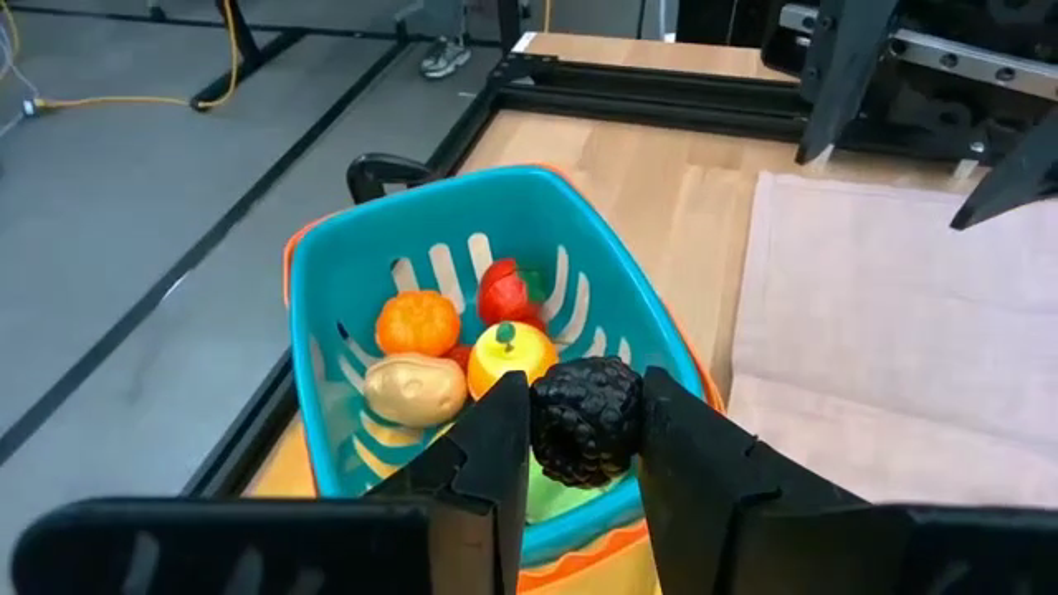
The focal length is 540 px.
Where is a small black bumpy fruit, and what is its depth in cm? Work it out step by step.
Pixel: (586, 405)
Edges: (586, 359), (586, 486)
Size in pixels = 486 − 359 = 127 px
Real size ≈ 2.3 cm
Distance from the camera = focal length × real size / size in pixels = 540 × 2.3 / 127 = 9.8 cm
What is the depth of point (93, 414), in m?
1.342
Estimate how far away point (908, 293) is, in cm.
35.8
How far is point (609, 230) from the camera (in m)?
0.269
